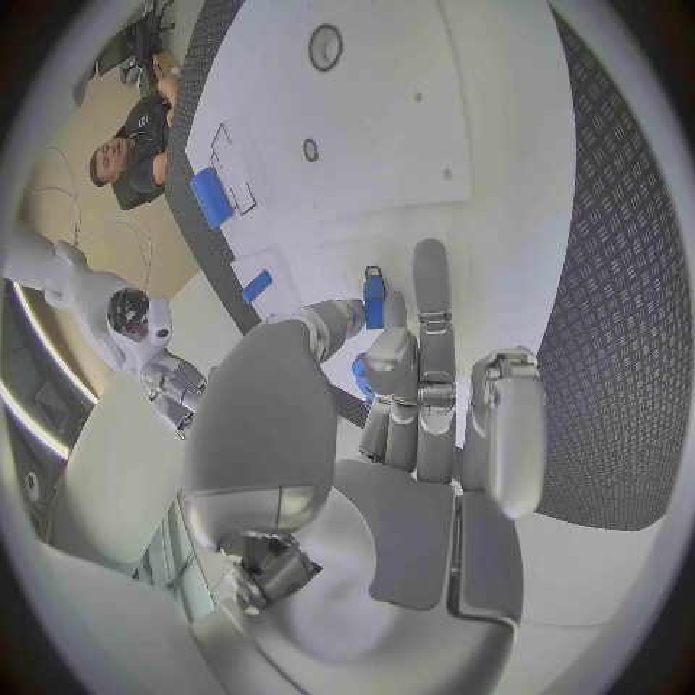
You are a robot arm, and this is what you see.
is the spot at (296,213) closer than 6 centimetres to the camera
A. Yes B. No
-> B
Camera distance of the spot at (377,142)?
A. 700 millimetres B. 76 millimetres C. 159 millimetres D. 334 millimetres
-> B
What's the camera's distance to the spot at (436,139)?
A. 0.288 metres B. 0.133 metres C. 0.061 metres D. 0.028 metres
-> C
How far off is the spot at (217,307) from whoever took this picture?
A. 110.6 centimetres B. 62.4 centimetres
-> A
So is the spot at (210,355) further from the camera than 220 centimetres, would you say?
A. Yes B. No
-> B
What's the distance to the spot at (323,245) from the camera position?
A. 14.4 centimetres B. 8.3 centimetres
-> A
